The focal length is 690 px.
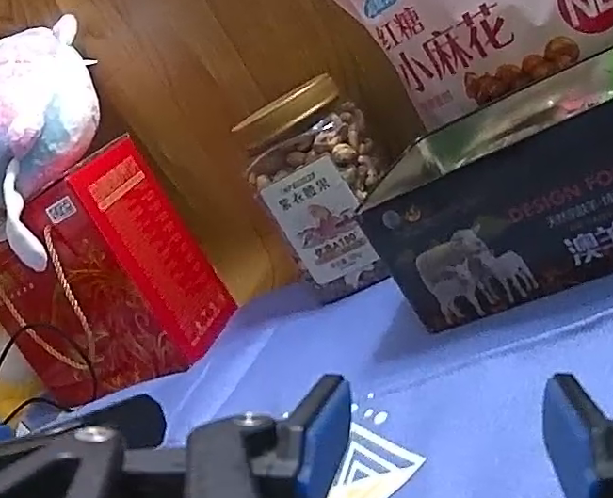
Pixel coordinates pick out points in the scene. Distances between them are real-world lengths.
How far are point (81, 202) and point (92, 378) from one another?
0.587 ft

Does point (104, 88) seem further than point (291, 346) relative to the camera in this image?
Yes

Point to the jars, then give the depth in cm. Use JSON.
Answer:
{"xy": [316, 195], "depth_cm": 50.2}

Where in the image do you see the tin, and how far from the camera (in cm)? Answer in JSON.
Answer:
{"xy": [556, 223], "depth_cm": 32.4}

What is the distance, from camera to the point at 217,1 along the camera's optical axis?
559 millimetres

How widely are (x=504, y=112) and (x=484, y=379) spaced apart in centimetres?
19.7

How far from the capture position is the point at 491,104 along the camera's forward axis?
43.4cm

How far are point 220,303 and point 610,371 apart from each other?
43.4 centimetres

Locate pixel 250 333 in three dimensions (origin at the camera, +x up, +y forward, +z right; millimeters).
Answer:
(-67, 555, -46)

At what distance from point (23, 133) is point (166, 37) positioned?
15.6 cm

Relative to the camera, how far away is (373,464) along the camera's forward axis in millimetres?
306

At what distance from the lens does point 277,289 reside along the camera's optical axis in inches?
24.53

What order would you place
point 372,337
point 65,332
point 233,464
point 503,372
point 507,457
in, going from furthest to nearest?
point 65,332 → point 372,337 → point 503,372 → point 507,457 → point 233,464

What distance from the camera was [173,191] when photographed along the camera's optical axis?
26.46 inches

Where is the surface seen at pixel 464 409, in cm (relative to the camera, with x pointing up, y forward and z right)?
(-7.1, 29.9, 6.8)

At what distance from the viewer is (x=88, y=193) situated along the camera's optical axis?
21.66 inches

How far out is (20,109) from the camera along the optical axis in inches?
20.70

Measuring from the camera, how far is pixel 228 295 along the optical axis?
658 millimetres

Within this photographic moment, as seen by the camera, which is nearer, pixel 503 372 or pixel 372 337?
pixel 503 372
